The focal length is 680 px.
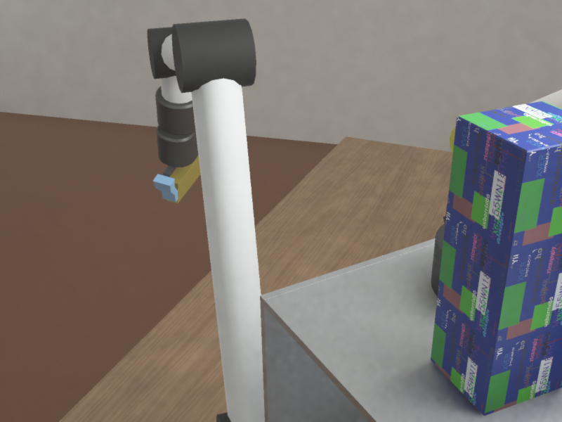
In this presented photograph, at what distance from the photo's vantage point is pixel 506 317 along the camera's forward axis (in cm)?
44.0

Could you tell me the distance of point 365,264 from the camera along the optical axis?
25.90 inches

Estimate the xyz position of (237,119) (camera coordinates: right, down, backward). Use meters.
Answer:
(-0.045, -0.094, -0.695)

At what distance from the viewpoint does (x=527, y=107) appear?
0.449 m

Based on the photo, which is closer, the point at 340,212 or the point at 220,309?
the point at 220,309

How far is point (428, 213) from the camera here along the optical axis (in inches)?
62.80

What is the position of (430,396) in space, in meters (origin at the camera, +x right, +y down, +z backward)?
(0.110, 0.136, -0.496)

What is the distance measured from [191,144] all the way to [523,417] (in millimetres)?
677

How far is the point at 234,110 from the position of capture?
69.1cm

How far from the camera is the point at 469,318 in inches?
18.50

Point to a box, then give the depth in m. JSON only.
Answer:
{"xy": [503, 258], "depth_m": 0.423}

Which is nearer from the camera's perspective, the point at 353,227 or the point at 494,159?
the point at 494,159

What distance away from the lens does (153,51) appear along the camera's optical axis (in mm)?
911

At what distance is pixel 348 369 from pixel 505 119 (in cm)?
22.3

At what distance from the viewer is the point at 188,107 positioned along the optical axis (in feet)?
3.223

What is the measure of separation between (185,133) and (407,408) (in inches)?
24.86

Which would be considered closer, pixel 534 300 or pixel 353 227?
pixel 534 300

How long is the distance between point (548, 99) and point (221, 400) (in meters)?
0.656
